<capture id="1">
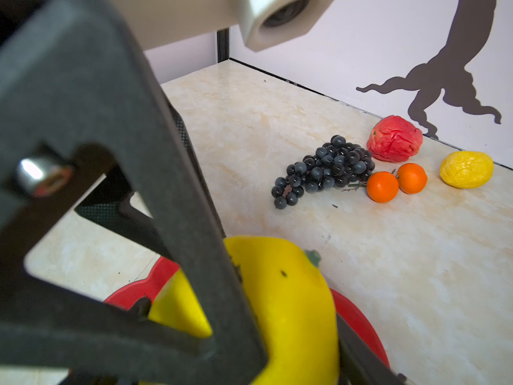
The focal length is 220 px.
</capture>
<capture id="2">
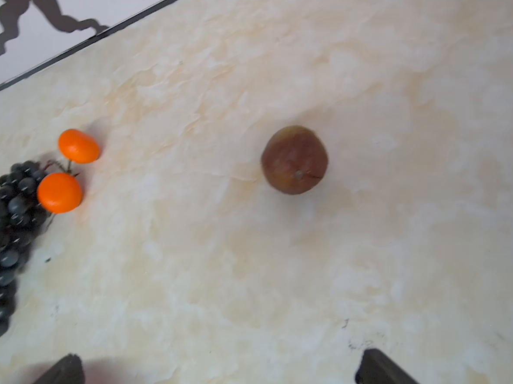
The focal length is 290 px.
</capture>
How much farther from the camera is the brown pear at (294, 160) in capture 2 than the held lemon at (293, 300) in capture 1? 15.9 centimetres
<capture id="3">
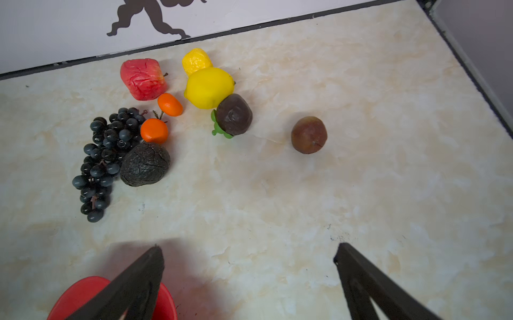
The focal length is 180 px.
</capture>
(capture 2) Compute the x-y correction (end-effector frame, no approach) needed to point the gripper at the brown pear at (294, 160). right 5.3 centimetres, up 1.7 centimetres
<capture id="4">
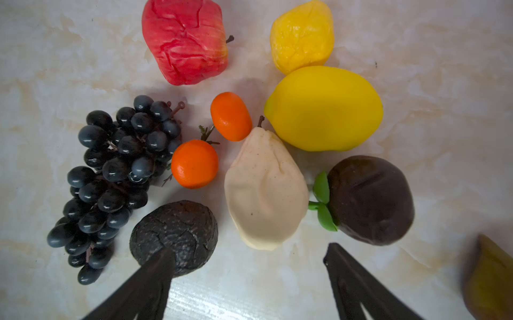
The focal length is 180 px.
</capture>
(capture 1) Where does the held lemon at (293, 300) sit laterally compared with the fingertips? right 1.7 centimetres
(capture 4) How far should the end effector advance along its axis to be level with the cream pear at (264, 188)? 3.6 centimetres
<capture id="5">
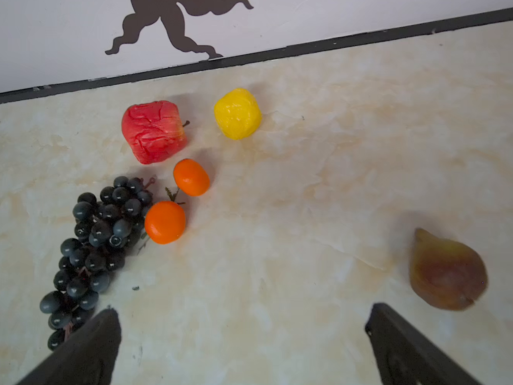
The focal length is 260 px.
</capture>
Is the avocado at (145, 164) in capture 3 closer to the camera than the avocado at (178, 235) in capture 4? no
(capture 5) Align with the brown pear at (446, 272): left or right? right
